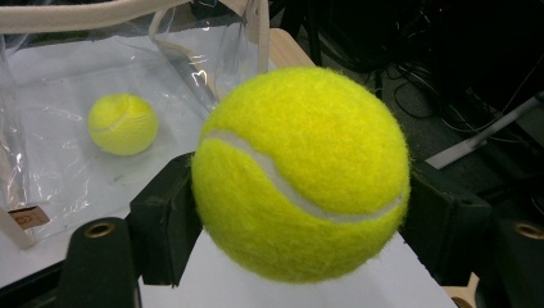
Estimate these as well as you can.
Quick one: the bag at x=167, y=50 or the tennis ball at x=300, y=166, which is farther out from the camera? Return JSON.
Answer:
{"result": "bag"}
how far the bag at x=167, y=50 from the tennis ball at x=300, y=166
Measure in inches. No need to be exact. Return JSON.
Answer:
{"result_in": 16}
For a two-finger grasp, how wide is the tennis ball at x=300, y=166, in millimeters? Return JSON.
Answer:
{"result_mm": 57}
